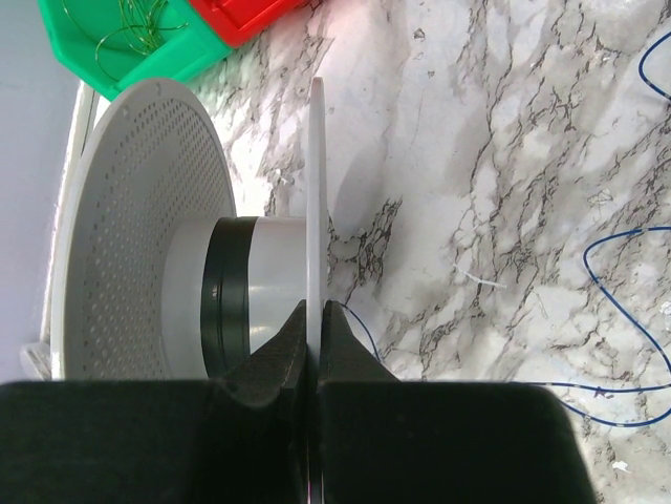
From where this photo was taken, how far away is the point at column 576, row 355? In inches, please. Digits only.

9.7

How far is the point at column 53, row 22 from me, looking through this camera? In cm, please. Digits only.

30.1

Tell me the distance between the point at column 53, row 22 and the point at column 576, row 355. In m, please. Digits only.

0.427

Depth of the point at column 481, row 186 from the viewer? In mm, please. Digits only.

255

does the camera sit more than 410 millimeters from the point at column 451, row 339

no

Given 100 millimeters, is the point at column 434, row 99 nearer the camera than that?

no

